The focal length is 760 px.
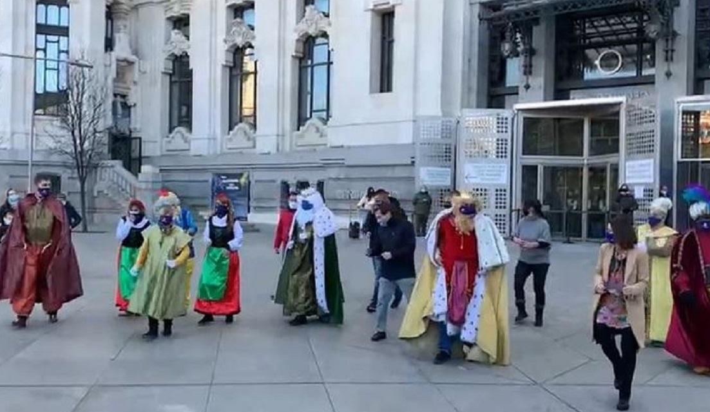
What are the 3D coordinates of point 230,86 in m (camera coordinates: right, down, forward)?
(-5.62, -5.38, 34.33)

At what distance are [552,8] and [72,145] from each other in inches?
772

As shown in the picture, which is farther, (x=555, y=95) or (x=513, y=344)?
(x=555, y=95)

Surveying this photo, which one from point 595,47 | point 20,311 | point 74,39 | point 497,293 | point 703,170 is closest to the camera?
point 497,293

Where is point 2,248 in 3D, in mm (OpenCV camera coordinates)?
(-4282, 512, 9232)

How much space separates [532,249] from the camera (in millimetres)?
9556

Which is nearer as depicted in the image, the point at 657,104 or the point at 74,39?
the point at 657,104

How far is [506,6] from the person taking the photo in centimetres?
2337

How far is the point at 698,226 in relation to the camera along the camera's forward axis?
7188 mm

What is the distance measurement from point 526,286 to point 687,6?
12895 mm

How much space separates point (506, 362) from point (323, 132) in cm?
2326

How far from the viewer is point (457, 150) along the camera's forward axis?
921 inches

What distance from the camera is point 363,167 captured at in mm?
26133

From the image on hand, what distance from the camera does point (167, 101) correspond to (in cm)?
3635

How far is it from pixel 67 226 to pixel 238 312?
2356 millimetres

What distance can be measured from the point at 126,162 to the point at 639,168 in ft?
81.5

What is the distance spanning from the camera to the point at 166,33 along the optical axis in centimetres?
3609

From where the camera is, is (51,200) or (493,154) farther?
(493,154)

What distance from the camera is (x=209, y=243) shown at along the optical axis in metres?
9.35

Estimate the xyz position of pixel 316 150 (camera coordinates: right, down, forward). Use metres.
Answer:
(-1.48, -2.15, 29.43)

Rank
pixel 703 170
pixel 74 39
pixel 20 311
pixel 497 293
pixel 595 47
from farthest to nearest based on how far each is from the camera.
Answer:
pixel 74 39, pixel 595 47, pixel 703 170, pixel 20 311, pixel 497 293

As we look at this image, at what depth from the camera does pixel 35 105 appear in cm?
3300

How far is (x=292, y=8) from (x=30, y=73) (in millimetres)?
11840
